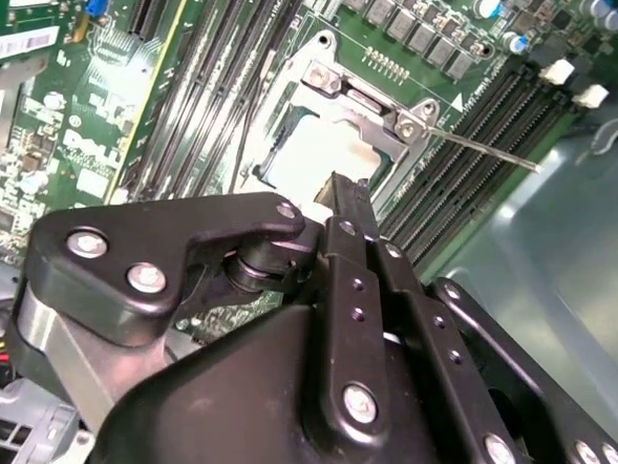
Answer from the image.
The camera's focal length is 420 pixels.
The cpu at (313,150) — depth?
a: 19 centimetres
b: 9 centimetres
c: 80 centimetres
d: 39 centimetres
a

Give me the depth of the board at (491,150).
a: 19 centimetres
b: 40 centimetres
a

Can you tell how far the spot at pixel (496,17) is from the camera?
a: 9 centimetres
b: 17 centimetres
b

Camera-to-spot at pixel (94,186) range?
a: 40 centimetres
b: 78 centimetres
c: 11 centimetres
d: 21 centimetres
d

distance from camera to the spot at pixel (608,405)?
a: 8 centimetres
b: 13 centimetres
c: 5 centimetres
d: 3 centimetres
b

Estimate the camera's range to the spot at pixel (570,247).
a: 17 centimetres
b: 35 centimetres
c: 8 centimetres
a

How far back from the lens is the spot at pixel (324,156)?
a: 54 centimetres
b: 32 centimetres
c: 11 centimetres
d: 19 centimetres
d

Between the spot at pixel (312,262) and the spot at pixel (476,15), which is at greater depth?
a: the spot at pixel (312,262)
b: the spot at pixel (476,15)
b

